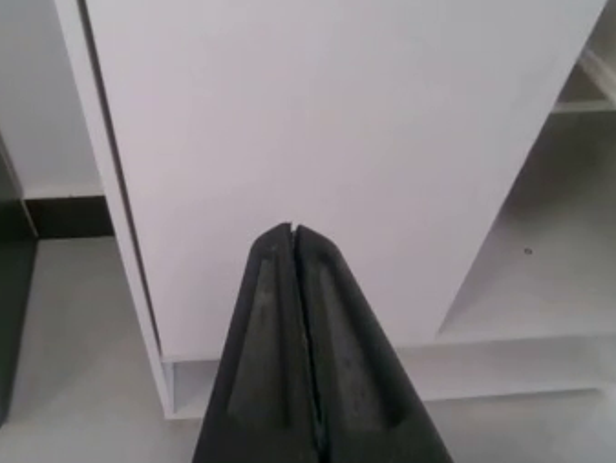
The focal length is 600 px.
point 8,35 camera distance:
53.7cm.
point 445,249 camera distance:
43.9cm.
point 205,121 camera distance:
32.0cm.
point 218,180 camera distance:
35.4cm.
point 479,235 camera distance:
43.0cm.
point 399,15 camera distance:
29.6cm.
